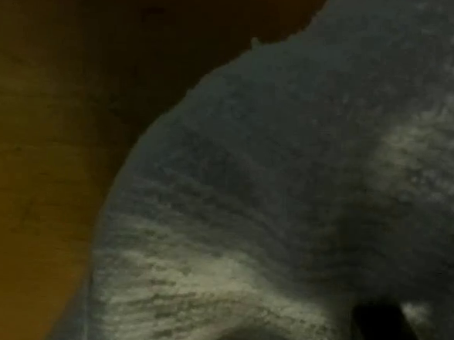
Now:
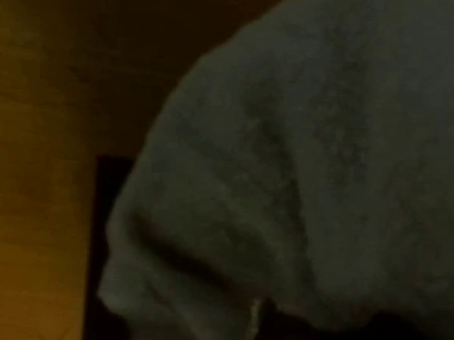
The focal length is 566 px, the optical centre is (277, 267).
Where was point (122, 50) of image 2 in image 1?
[155, 91]
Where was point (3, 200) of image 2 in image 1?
[69, 229]
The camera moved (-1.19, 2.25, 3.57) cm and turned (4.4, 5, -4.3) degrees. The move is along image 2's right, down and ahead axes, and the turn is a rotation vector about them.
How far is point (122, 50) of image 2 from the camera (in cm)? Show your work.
Same point in image 1: (155, 91)
Lens distortion: small
Without the rotation = (155, 91) rotated by (-4.4, -5, 4.3) degrees = (118, 124)
Disparity in y = 124 − 50 = 74 px
Pixels from centre = 124 − 267 = -143 px
Depth = (focal length × move down − pixels from centre × move ahead) / disparity = (566 × 2.25 − (-143) × 3.57) / 74 = (1273.5 − (-510.51)) / 74 = 1784.01 / 74 = 24.1 cm
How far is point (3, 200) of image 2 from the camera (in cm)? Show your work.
Same point in image 1: (69, 229)
Lens distortion: small
Without the rotation = (69, 229) rotated by (-4.4, -5, 4.3) degrees = (14, 254)
Disparity in y = 254 − 200 = 54 px
Pixels from centre = 254 − 267 = -13 px
Depth = (focal length × move down − pixels from centre × move ahead) / disparity = (566 × 2.25 − (-13) × 3.57) / 54 = (1273.5 − (-46.41)) / 54 = 1319.91 / 54 = 24.4 cm
